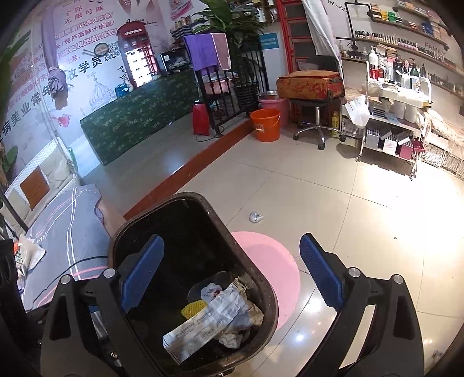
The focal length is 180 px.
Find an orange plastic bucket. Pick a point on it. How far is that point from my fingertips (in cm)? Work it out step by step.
Where the fingertips would meet: at (234, 237), depth ≈ 12.9 cm
Orange plastic bucket: at (265, 124), depth ≈ 149.2 cm
Ahead = object depth - fingertip depth = 149.2 - 12.9 = 136.3 cm
Right of the fingertips ≈ 28.1 cm
Down from the fingertips ≈ -59.5 cm
Distance = sqrt(ahead^2 + right^2 + down^2) = sqrt(136.3^2 + 28.1^2 + (-59.5)^2) = 151.4 cm
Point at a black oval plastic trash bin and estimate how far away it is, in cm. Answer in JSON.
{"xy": [262, 285], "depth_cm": 16.2}
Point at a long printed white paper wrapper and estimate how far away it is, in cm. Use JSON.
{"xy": [208, 324], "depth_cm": 23.1}
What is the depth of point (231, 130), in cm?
164.2
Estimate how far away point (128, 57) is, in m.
1.816
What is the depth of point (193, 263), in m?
0.414
